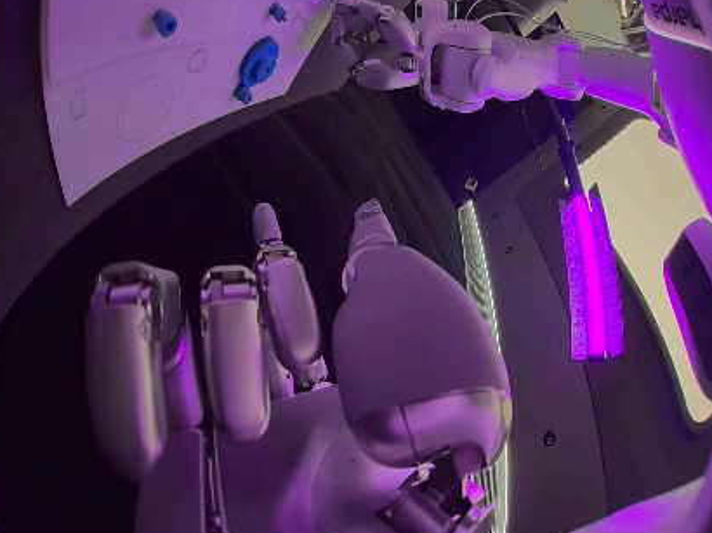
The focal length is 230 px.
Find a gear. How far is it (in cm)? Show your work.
Location: (257, 61)
Edge pixels: (247, 86), (271, 39)
Size in pixels = sqrt((271 - 247)^2 + (86 - 39)^2) = 53 px
Real size: about 5.6 cm
Distance = focal length * real size / size in pixels = 230 * 5.6 / 53 = 24.3 cm
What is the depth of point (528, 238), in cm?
156.5
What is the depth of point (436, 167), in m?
2.65
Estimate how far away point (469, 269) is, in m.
1.97
